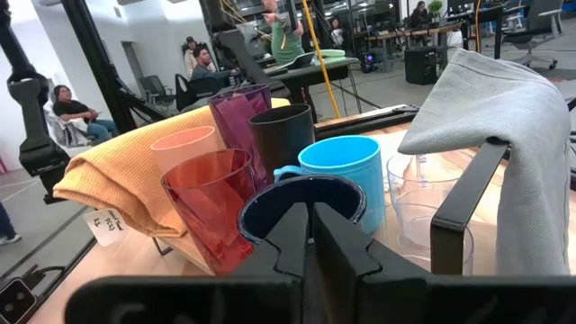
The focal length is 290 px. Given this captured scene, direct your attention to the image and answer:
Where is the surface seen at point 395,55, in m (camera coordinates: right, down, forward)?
(2.098, -2.037, 5.447)

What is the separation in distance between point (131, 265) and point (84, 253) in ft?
0.491

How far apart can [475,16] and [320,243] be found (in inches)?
203.53

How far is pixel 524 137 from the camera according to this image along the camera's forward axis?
15.3cm

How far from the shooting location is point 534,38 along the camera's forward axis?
4195 mm

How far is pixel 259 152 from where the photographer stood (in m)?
0.351

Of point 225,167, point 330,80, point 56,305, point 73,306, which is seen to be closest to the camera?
point 73,306

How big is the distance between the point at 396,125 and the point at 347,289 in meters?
0.760

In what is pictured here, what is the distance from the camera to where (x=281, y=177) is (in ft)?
1.066

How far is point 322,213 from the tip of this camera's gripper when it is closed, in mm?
14

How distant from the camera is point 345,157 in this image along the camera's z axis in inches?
13.62

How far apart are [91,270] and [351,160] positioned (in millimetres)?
423

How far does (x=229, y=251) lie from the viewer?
0.277 meters

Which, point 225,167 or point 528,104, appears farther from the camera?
point 225,167

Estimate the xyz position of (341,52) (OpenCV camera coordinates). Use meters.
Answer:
(0.231, -0.446, 1.166)

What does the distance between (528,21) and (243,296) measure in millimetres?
5739

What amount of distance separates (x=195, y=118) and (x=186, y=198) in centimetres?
22.4

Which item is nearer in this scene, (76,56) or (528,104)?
(528,104)

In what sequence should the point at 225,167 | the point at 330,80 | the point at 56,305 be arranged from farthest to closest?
1. the point at 330,80
2. the point at 56,305
3. the point at 225,167

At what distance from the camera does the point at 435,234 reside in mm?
110

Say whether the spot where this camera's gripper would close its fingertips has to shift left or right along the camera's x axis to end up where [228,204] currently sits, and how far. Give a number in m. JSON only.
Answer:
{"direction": "left", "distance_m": 0.062}

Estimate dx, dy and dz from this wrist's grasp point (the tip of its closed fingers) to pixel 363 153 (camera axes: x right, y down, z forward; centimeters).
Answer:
(7.9, -3.0, 22.0)

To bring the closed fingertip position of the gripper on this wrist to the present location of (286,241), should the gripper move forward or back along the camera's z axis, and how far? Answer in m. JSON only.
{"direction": "back", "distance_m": 0.036}

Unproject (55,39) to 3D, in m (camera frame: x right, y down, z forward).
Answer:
(-3.169, -1.724, 3.987)

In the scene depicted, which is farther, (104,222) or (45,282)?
(45,282)

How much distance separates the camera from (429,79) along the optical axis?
468.9 centimetres

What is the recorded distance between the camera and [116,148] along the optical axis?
1.207ft
